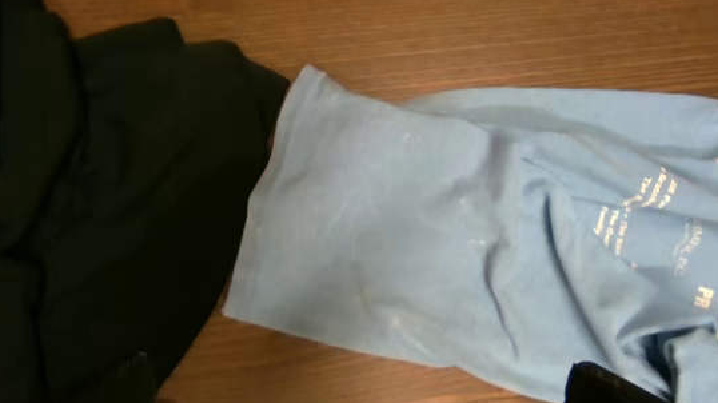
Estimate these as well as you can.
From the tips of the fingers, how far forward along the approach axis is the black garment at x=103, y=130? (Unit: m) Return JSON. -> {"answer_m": 0.217}
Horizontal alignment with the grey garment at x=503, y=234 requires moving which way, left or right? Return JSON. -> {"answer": "right"}
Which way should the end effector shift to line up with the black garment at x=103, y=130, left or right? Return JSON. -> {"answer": "left"}
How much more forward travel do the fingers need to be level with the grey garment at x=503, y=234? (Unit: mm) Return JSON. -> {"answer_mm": 213}
